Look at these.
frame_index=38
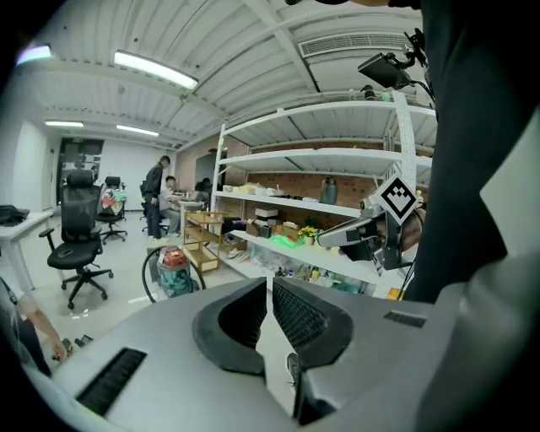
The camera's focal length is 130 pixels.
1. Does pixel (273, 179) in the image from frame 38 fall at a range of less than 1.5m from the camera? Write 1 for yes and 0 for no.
0
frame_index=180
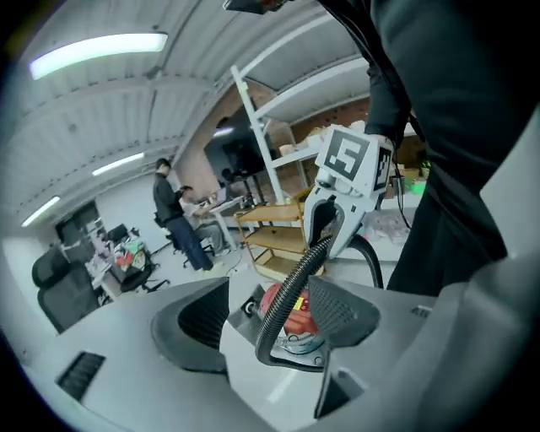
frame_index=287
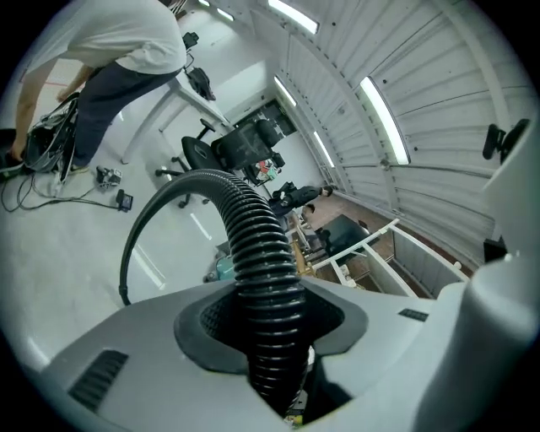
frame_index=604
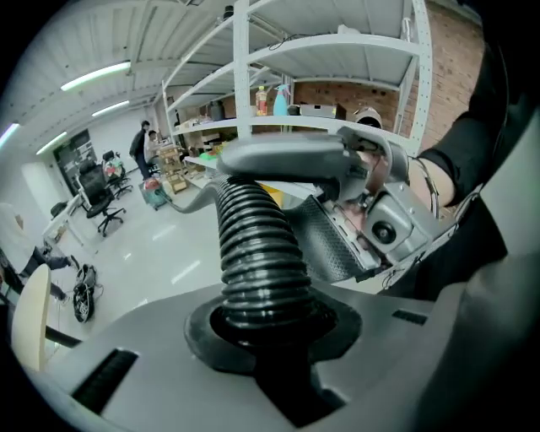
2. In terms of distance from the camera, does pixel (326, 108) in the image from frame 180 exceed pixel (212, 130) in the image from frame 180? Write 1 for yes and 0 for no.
0
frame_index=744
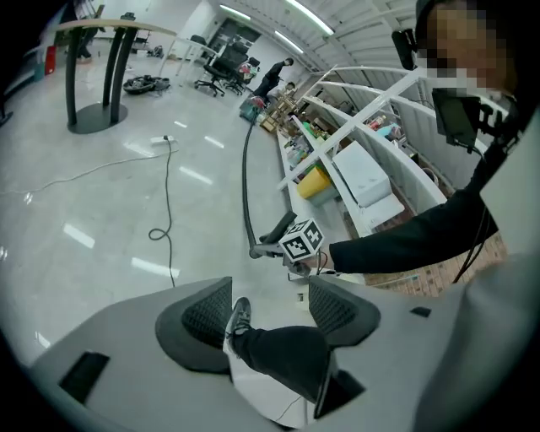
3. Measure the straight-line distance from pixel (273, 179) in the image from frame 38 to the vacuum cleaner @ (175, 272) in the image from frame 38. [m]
1.70m
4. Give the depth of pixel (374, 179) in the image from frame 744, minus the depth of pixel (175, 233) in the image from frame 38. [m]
-1.78m
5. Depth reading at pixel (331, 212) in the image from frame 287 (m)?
3.72m
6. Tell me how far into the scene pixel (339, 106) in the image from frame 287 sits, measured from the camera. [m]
2.12m
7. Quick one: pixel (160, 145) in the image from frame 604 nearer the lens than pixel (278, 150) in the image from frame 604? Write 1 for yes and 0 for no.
0
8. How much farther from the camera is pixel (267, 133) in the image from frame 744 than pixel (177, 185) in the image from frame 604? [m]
0.30m
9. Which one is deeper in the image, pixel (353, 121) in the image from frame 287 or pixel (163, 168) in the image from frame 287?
pixel (353, 121) in the image from frame 287
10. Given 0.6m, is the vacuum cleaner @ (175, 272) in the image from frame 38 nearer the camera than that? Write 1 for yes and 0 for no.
0
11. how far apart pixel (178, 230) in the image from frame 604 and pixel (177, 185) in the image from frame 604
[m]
1.15m
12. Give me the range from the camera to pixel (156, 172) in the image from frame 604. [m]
2.95m
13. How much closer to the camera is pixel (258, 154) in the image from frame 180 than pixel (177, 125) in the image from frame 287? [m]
0.26m
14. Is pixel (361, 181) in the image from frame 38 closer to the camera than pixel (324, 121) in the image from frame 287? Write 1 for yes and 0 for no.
1
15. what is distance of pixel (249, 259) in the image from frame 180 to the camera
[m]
1.68m
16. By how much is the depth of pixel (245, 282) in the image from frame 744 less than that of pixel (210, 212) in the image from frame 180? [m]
1.18m
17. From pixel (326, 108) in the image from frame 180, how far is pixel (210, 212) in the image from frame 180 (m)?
2.02m
